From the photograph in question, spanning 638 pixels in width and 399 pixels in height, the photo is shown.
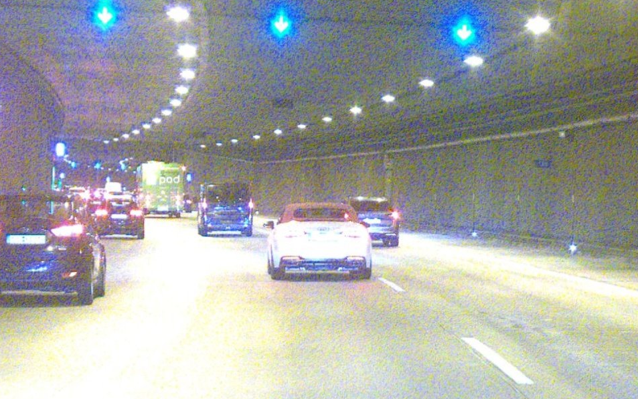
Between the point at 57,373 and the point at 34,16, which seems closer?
the point at 57,373

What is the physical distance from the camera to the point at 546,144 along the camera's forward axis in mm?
75942

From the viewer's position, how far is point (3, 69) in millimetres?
54266

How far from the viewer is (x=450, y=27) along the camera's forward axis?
154ft

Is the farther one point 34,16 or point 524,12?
point 34,16

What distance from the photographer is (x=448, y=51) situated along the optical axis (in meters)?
54.5

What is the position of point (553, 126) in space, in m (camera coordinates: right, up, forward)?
(7.57, 2.34, 73.98)

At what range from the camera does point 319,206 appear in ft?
135

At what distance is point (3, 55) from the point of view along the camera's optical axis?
178ft

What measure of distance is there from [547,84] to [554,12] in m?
23.7

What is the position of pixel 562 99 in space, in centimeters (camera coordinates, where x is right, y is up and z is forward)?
(767, 314, 7197)

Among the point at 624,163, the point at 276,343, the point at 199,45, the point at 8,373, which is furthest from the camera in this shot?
the point at 624,163

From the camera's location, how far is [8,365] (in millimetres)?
20169

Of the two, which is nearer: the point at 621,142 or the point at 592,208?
the point at 621,142

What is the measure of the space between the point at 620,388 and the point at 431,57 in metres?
38.6

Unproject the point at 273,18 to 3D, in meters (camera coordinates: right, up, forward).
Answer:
(-0.92, 3.65, 46.70)

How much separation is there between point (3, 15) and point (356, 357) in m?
27.5

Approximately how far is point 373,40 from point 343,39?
0.69 m

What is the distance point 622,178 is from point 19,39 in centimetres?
1749

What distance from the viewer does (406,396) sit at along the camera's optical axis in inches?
688

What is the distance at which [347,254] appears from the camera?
39783 mm

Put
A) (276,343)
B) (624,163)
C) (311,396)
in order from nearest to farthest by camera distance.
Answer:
(311,396), (276,343), (624,163)

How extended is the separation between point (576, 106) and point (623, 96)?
25.3 feet
